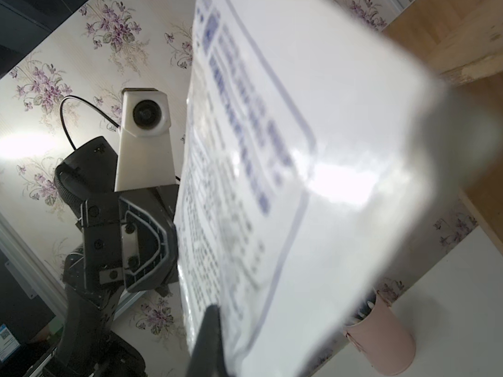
To grasp the pink cup at (379, 336), the gripper must open about 11.5 cm.
Measured from the camera, the pink cup at (379, 336) is 54.9 cm away.
